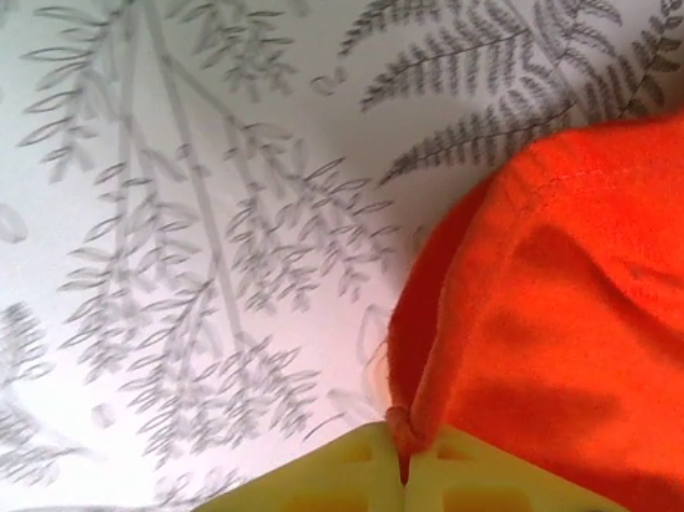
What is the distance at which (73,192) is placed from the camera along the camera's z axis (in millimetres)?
117

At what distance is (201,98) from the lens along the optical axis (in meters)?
0.118

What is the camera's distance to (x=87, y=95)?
4.43 inches

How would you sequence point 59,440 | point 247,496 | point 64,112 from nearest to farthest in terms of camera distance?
point 247,496
point 64,112
point 59,440

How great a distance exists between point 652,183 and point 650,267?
0.83 inches

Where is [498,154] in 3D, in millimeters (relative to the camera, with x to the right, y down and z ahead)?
(40, -26, 142)

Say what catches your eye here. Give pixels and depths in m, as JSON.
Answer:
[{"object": "orange cloth", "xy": [424, 425], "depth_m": 0.085}]

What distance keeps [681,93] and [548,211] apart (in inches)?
2.67

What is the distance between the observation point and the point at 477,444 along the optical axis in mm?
81

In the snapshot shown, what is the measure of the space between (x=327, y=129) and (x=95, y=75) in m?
0.047

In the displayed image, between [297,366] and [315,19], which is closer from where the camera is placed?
[315,19]

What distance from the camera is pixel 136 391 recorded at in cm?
13.5

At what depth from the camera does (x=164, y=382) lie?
0.136m

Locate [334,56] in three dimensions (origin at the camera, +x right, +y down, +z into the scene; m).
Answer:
(-0.001, -0.043, 0.123)

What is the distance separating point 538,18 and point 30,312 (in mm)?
131

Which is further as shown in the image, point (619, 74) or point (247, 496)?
point (619, 74)

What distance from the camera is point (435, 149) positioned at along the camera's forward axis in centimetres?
13.7

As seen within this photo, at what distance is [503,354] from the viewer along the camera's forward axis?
5.09 inches
